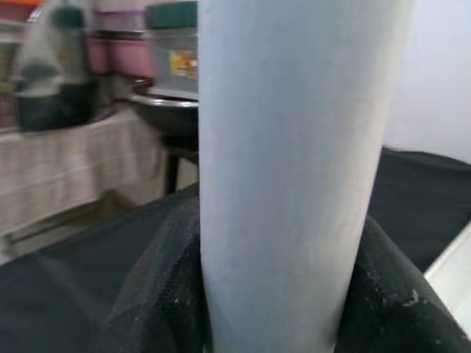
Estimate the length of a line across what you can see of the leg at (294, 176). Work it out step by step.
Actual span ≈ 3.4 cm
Endpoints: (200, 176), (374, 176)
Apparent span = 374 - 200 = 174 px
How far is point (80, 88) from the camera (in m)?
0.811
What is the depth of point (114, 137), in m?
0.897
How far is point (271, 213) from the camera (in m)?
0.053
